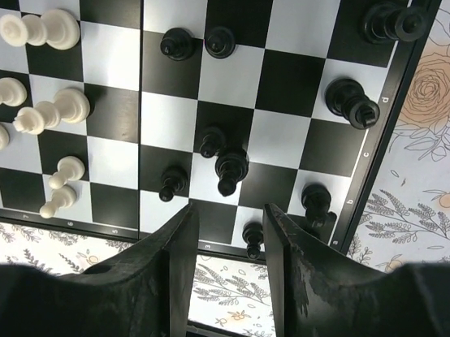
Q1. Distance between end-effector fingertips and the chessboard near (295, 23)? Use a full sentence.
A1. The distance from the fingertips to the chessboard near (295, 23) is 0.099 m.

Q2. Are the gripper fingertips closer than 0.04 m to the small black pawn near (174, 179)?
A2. No.

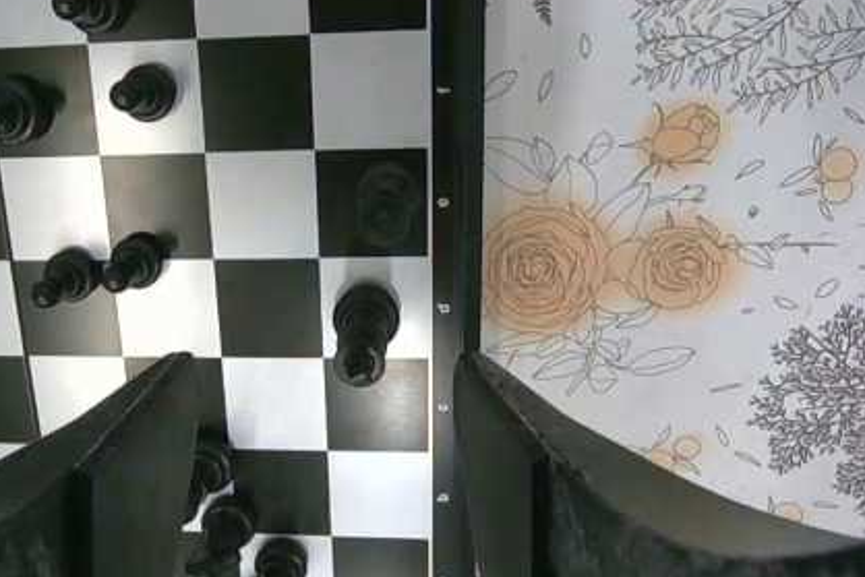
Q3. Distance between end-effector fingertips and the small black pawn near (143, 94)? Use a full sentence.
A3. The distance from the fingertips to the small black pawn near (143, 94) is 0.109 m.

